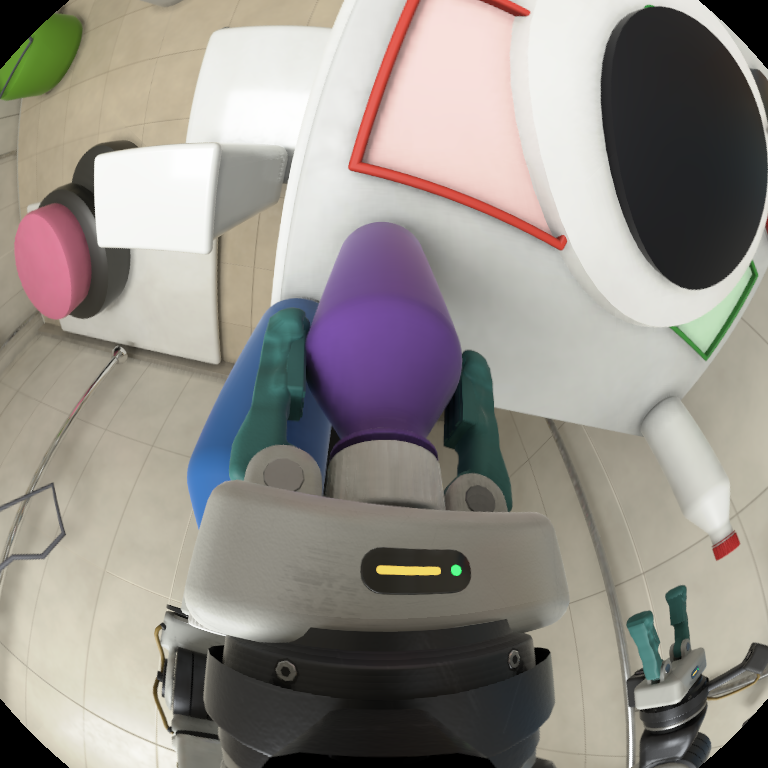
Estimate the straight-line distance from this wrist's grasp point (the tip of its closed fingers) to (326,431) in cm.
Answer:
7.7

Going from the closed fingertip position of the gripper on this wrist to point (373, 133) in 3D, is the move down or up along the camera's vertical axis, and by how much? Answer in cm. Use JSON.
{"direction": "up", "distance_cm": 15.7}

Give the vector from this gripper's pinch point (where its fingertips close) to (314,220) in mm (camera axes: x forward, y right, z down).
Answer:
(76, -51, -109)

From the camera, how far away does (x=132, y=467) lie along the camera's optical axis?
3.016 ft

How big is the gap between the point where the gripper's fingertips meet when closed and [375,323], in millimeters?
36

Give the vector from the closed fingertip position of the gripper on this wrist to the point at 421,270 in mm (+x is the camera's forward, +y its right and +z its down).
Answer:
(-1, 17, -35)

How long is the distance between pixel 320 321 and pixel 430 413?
0.151 feet

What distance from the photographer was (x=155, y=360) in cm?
133.0

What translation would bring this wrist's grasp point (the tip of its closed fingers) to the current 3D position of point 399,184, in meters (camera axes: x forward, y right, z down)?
(0.059, 0.012, -0.129)

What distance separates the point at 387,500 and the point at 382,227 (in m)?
0.157

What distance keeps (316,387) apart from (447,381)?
0.042 meters

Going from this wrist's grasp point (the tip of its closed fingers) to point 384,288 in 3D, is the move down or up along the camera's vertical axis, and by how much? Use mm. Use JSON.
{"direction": "up", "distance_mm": 18}

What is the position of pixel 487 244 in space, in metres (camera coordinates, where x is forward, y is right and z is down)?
(0.211, 0.083, -0.111)

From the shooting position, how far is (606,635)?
461mm

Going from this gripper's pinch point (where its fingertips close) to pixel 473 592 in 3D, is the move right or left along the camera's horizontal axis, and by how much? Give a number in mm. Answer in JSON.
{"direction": "right", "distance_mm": 16}

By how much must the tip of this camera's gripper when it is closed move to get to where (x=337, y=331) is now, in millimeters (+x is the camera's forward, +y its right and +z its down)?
(-33, -13, -2)

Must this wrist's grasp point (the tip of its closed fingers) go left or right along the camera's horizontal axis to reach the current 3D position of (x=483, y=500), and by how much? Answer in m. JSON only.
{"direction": "right", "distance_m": 0.027}

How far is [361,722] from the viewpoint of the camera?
13mm

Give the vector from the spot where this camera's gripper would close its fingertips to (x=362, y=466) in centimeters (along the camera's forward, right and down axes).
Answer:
(-5.8, -0.4, 3.2)

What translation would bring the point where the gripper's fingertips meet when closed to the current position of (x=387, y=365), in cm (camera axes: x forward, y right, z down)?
(-4.0, 0.2, 0.8)
